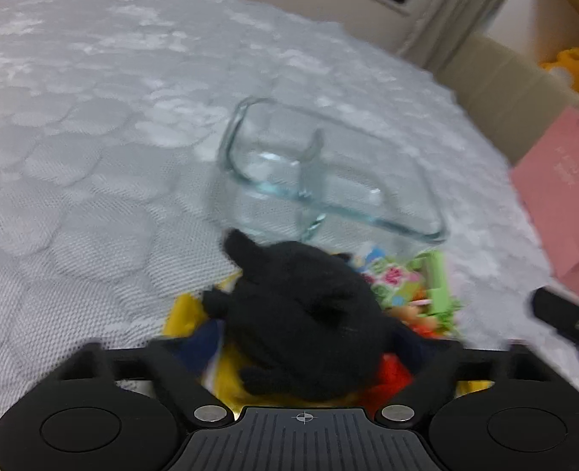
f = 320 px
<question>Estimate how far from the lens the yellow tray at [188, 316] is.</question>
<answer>16.4 cm</answer>
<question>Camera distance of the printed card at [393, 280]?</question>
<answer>20.2 cm</answer>
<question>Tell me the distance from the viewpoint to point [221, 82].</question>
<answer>38.8 cm</answer>
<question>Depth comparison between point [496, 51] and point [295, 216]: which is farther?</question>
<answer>point [496, 51]</answer>
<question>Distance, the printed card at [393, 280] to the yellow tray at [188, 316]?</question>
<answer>13.1 cm</answer>
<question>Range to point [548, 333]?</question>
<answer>30.3 cm</answer>
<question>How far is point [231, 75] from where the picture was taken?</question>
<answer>41.4 cm</answer>
